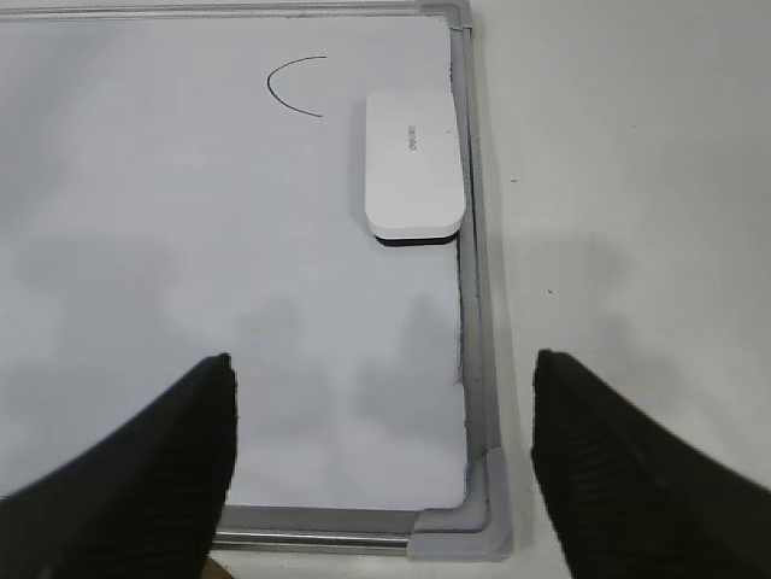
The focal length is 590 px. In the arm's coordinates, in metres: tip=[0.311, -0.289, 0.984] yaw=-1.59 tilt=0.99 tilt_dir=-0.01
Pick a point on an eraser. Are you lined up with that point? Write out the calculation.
Eraser: at (416, 167)
Spot straight below the gripper: (383, 530)
Offset right in the picture ~ 0.023 m
Offset up in the picture ~ 0.202 m
Picture right, in the arm's axes = (cos(yaw), sin(yaw)) = (cos(-1.59), sin(-1.59)) = (-0.019, -1.000)
Picture up, in the arm's axes = (-sin(yaw), cos(yaw)) = (1.000, -0.019)
Move = offset right * picture right + offset up * picture up = 0.023 * (-0.019, -1.000) + 0.202 * (1.000, -0.019) = (0.202, -0.027) m
Target = tip + move = (0.311, -0.289) + (0.202, -0.027) = (0.513, -0.316) m
Distance to move = sqrt(0.202**2 + (-0.027)**2) = 0.204 m
Lined up (within 0.02 m)? 0.204 >= 0.02, so no
